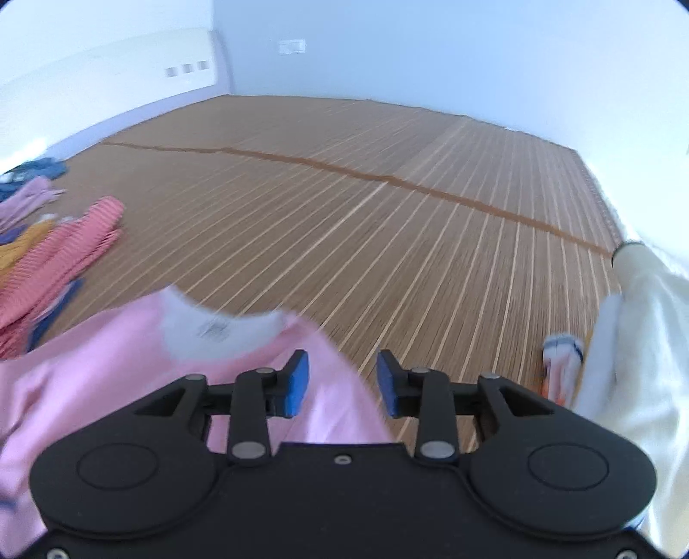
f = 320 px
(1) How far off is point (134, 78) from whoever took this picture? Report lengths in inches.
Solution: 44.7
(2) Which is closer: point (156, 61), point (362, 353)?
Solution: point (362, 353)
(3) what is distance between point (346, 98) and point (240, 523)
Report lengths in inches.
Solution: 61.9
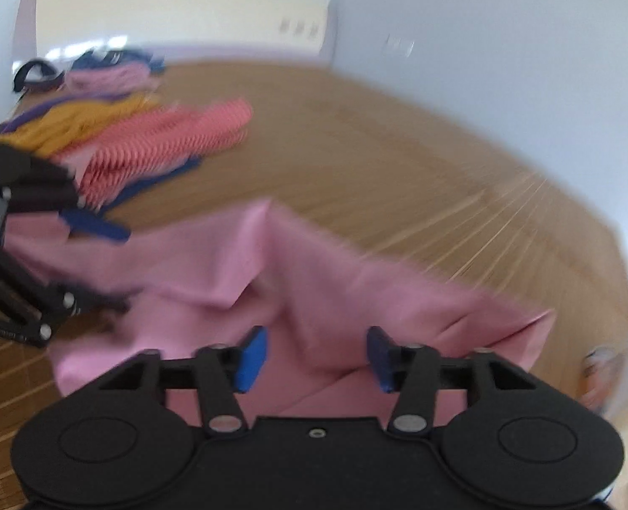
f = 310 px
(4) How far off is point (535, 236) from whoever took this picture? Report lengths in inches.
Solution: 18.7
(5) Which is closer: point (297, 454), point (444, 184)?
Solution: point (297, 454)
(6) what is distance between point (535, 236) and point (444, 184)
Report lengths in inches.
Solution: 8.0
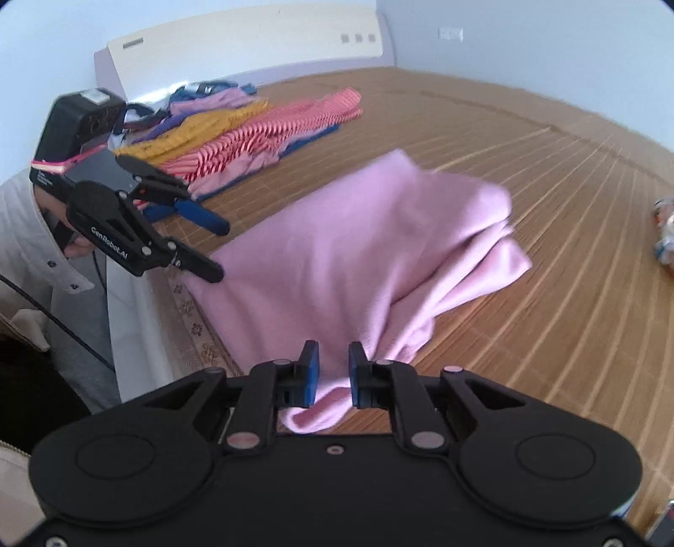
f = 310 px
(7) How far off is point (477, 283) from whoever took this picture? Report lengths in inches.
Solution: 7.9
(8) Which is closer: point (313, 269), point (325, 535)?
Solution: point (325, 535)
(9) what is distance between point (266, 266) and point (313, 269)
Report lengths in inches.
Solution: 1.5
